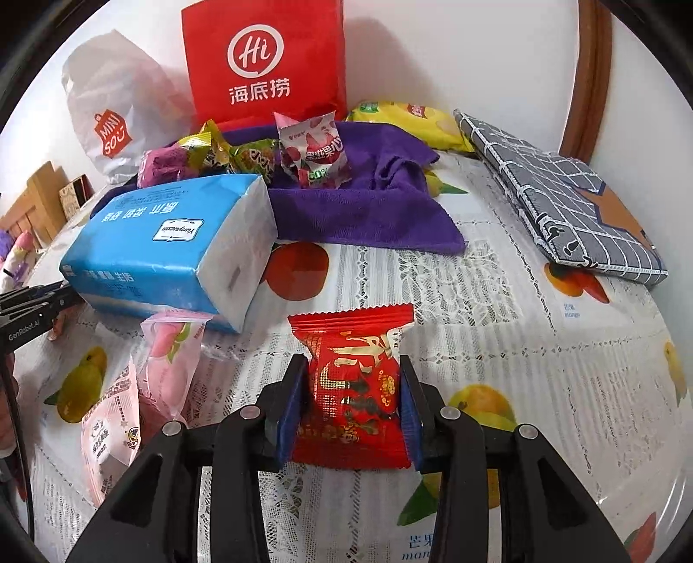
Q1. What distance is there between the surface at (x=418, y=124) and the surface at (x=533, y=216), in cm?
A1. 22

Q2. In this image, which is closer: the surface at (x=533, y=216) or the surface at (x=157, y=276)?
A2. surface at (x=157, y=276)

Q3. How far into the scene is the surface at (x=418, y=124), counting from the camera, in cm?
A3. 31

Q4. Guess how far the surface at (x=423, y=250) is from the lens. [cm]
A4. 18

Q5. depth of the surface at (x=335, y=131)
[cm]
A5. 20

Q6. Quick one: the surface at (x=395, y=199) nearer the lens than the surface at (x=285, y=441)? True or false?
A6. False

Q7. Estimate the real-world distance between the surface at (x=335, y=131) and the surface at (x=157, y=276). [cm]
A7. 19

